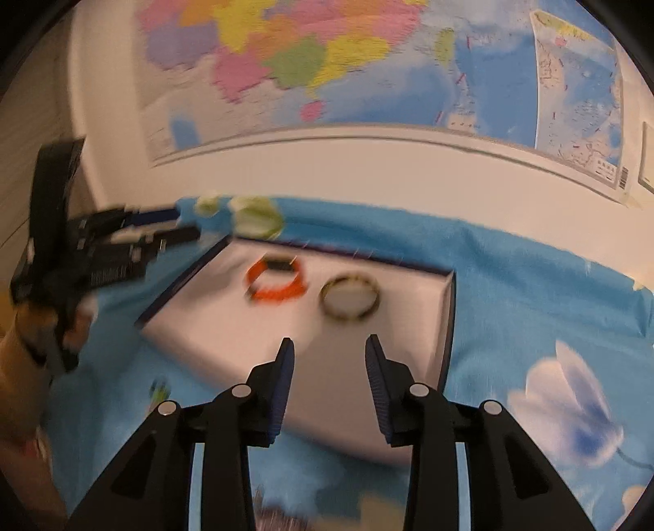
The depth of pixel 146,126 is 0.409 m.
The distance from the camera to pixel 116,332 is 0.241 m.
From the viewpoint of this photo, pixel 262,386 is 0.080 m away.
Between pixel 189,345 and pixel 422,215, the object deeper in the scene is pixel 422,215.
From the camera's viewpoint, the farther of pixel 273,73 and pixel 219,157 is pixel 219,157.
